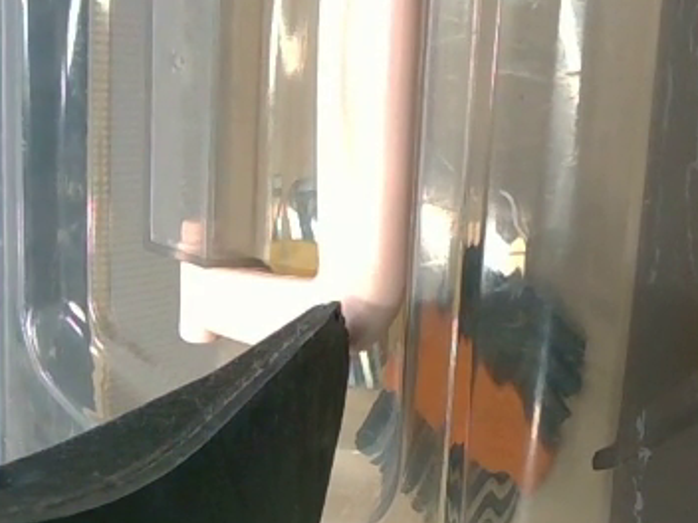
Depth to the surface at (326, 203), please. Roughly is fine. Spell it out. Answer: fifteen centimetres
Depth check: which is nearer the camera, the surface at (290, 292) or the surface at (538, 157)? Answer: the surface at (538, 157)
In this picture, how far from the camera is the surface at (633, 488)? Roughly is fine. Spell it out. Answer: fourteen centimetres
